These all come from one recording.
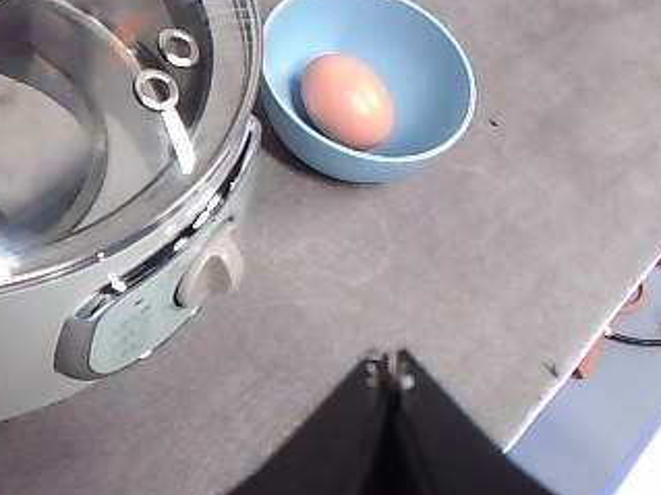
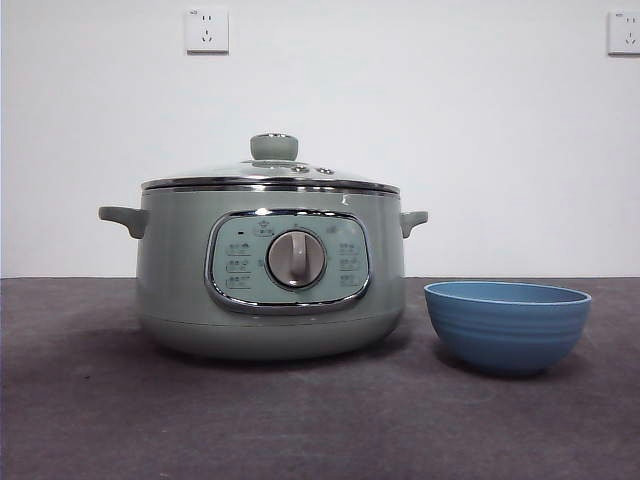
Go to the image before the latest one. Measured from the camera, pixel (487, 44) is 601 mm away.
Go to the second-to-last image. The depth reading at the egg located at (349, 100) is 495 mm.
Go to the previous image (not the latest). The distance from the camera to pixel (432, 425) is 105 mm.
